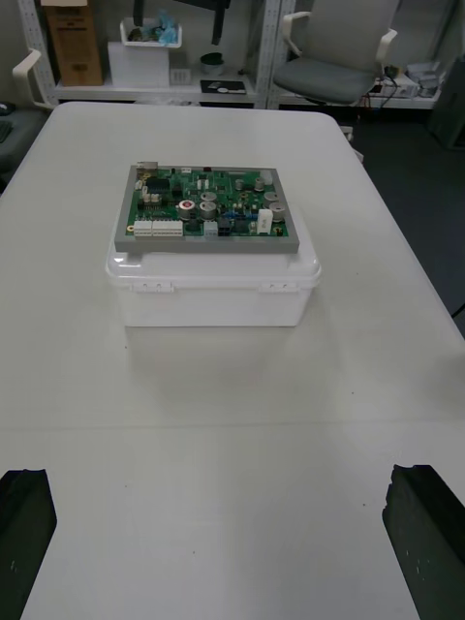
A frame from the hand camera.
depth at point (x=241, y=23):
2.5 meters
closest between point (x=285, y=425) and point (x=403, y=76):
Point (x=285, y=425)
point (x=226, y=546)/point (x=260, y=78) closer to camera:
Point (x=226, y=546)
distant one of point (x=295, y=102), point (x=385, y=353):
Point (x=295, y=102)
